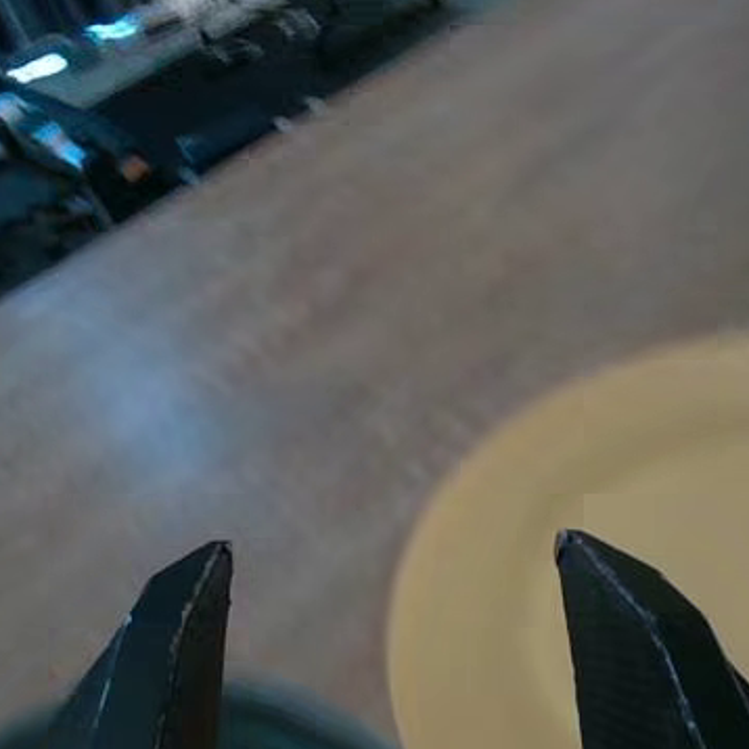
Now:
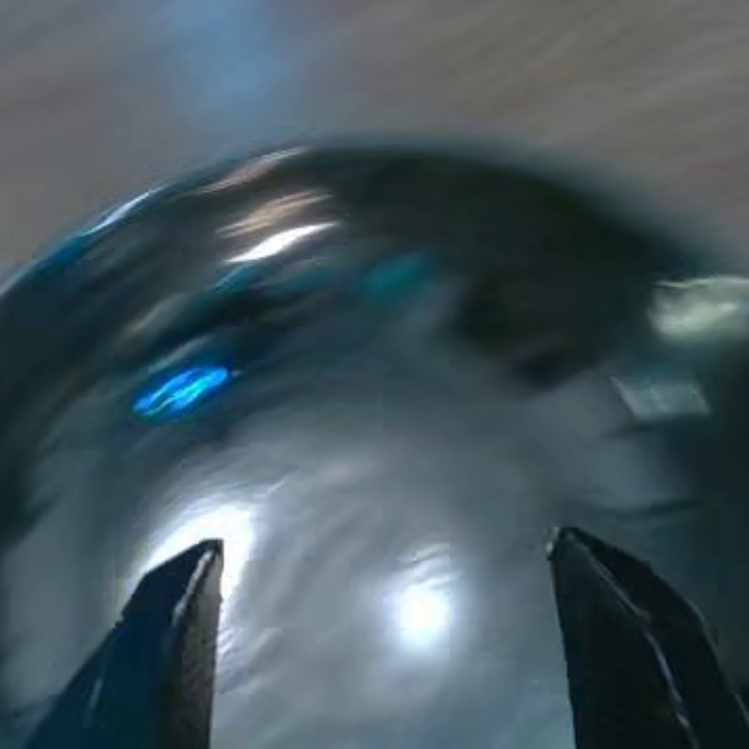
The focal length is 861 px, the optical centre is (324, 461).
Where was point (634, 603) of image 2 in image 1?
on the gripper
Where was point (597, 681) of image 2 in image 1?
on the gripper
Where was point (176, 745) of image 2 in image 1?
on the gripper
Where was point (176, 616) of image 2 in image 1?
on the gripper
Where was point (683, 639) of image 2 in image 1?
on the gripper
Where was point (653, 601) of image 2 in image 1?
on the gripper
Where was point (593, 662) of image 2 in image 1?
on the gripper
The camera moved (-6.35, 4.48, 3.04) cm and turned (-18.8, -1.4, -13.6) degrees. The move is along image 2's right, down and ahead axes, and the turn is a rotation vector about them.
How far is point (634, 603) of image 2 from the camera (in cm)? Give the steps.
Match in image 1: it moves with the camera, so can't triangulate
Depth by eye ≈ 8.3 cm
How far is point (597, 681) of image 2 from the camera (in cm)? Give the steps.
Match in image 1: it moves with the camera, so can't triangulate
Depth by eye ≈ 8.8 cm
